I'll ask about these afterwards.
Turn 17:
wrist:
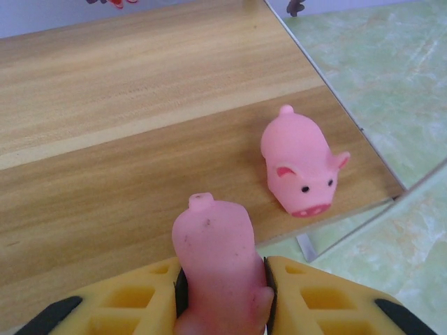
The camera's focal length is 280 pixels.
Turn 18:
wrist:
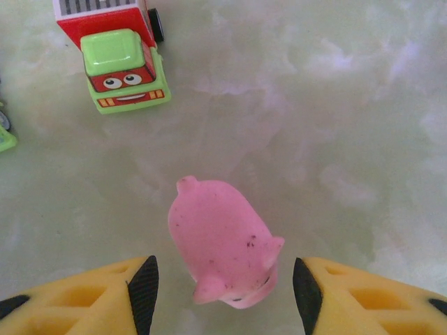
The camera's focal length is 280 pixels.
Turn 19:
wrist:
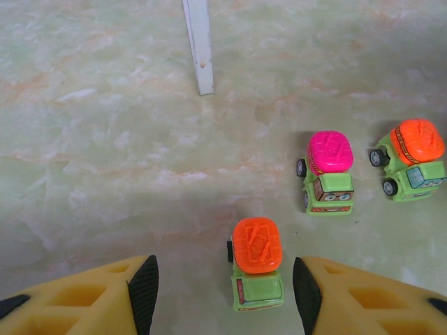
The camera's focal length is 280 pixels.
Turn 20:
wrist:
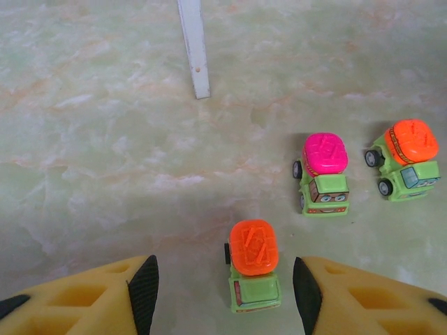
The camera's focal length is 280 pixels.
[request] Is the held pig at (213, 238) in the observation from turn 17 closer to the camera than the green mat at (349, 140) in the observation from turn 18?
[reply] yes
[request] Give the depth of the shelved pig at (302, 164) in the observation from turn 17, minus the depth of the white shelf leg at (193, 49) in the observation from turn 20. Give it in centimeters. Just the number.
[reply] -6.9
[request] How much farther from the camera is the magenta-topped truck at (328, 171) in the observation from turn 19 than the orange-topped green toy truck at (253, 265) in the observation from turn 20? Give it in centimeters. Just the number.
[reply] 2.5
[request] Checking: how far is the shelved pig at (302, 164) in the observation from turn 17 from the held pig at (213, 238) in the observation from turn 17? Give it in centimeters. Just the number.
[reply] 5.3
